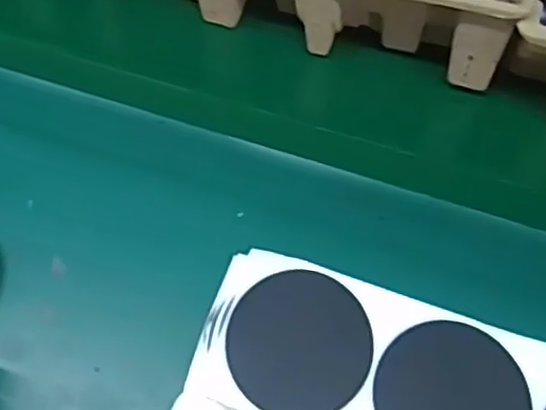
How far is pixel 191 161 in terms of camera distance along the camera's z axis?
540 mm

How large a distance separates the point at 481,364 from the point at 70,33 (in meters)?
0.498

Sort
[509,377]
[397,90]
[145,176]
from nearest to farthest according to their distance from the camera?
[509,377]
[145,176]
[397,90]

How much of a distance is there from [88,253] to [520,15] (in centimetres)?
36.3

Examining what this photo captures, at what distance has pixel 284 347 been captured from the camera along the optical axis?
44.0 centimetres

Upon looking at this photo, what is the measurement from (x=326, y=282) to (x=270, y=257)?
4.3 cm

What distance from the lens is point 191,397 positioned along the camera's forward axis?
436 mm

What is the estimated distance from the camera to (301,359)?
437mm

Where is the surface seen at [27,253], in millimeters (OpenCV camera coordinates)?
(-186, 36, 493)

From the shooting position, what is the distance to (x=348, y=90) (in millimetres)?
637

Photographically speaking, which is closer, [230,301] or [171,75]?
[230,301]

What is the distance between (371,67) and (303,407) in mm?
333

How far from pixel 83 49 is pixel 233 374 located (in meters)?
0.398

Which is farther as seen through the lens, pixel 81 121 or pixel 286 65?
pixel 286 65

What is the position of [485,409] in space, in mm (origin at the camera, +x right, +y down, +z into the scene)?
(129, 123, 412)

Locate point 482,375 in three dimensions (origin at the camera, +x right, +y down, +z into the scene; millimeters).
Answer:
(129, 105, 418)

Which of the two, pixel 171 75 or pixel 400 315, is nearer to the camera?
pixel 400 315

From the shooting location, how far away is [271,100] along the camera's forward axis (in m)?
0.652

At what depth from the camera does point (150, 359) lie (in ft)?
1.496

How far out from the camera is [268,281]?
0.453m

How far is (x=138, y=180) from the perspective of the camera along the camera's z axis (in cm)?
54.6

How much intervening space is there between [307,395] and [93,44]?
42.4 centimetres

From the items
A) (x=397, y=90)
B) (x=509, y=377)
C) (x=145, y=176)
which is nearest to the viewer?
(x=509, y=377)
